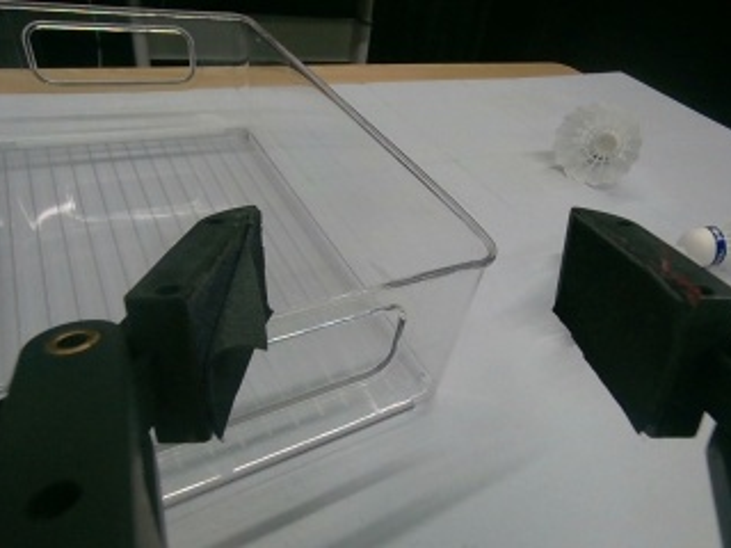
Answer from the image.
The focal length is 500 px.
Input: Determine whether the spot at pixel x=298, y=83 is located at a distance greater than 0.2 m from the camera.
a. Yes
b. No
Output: a.
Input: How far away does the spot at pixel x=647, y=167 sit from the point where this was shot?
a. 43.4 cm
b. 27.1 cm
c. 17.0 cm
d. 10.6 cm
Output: a.
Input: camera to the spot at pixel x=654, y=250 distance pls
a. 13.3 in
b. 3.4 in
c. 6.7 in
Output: b.
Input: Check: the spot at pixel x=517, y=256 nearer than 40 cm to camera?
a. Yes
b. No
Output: a.
